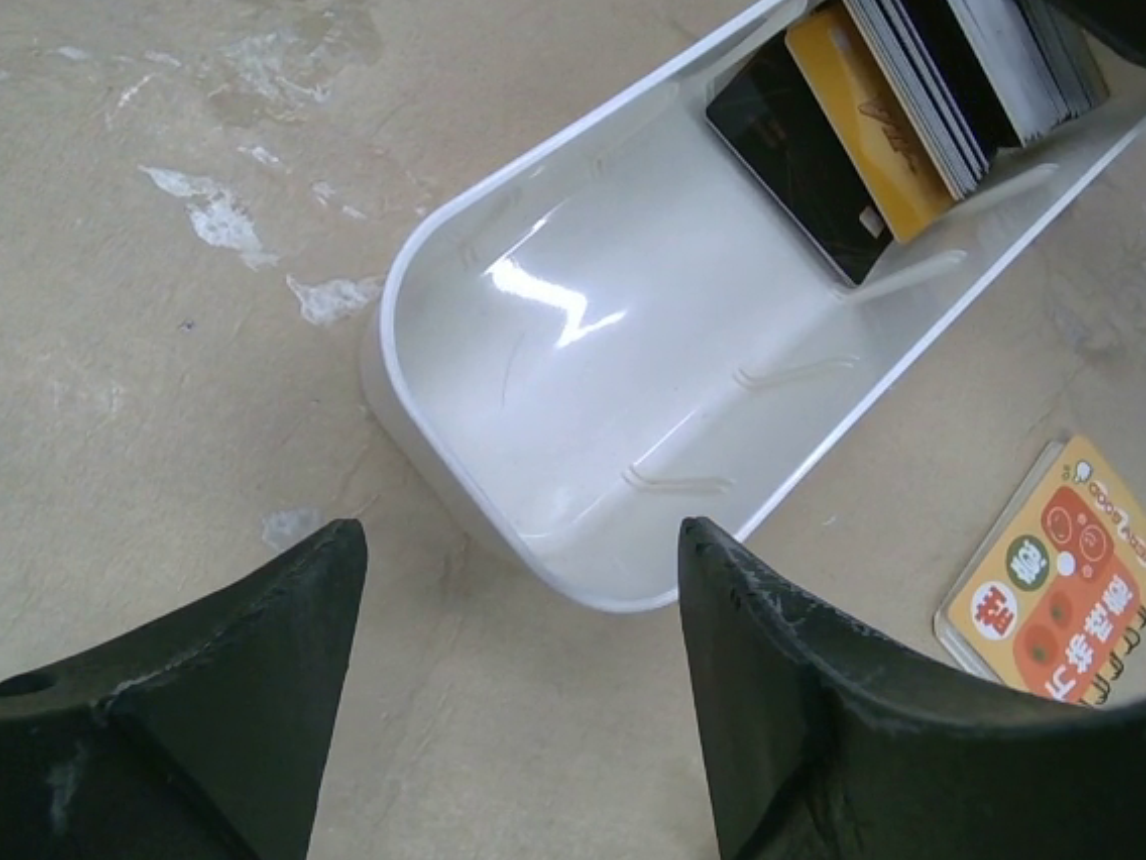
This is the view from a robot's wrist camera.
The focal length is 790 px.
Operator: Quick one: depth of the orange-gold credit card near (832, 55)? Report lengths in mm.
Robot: 277
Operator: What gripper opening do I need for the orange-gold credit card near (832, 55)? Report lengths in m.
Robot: 0.024
